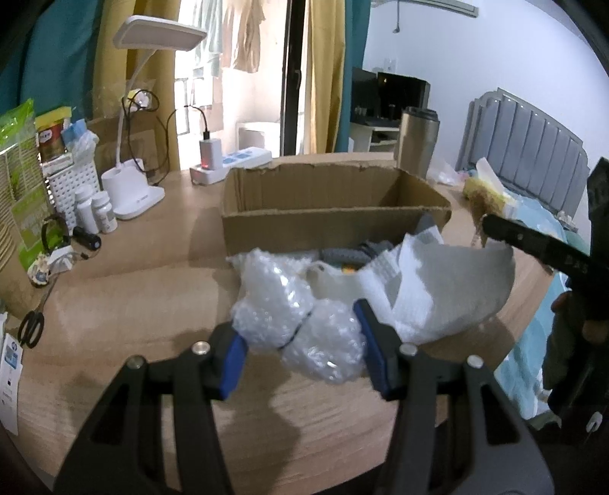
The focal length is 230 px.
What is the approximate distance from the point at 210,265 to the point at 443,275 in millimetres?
235

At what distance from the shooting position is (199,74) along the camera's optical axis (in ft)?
3.872

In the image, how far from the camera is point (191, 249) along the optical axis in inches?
10.21

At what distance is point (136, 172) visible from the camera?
12.59 inches

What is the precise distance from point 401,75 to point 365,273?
204.1 cm

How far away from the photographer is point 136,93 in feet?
0.976

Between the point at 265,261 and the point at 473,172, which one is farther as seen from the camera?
the point at 473,172

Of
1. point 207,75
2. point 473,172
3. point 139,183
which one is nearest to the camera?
point 139,183

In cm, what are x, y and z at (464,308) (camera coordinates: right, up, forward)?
(14.0, -5.4, 16.2)

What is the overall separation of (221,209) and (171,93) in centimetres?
47.6

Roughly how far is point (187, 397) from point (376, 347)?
0.066m

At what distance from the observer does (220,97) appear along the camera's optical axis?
2001 millimetres

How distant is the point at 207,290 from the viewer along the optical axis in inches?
8.38

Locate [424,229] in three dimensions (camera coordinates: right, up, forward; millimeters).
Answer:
(126, 17, 217)

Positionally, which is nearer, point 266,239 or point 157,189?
point 266,239

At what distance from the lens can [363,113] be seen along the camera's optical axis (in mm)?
1573

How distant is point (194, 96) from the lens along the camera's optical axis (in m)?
1.867

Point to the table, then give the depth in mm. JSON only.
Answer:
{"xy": [133, 304], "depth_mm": 183}
